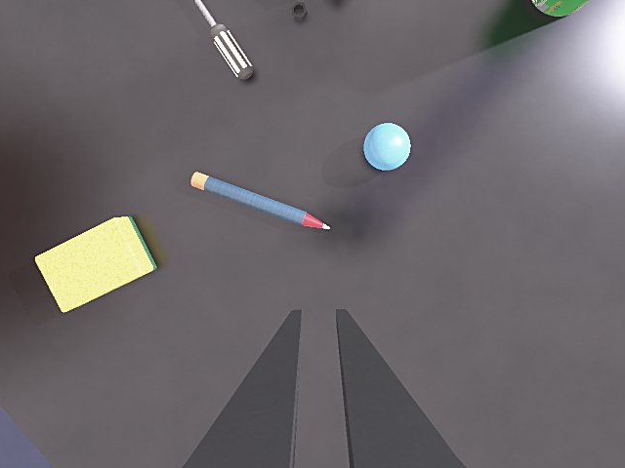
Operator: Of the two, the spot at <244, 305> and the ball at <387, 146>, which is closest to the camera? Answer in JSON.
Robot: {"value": "ball at <387, 146>"}
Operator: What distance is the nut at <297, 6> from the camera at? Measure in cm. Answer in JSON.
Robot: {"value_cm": 38.3}
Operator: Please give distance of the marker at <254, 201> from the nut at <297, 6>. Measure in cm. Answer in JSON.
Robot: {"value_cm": 17.7}
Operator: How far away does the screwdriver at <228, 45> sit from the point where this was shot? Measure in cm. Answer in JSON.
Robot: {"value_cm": 37.9}
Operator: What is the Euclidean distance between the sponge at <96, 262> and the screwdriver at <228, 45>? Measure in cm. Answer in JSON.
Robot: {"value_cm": 22.6}
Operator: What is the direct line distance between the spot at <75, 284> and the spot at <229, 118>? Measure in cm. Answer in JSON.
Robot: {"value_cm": 20.6}
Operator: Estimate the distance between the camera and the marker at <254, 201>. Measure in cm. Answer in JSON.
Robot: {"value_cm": 39.1}
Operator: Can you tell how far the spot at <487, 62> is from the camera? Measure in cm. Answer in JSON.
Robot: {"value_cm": 37.9}
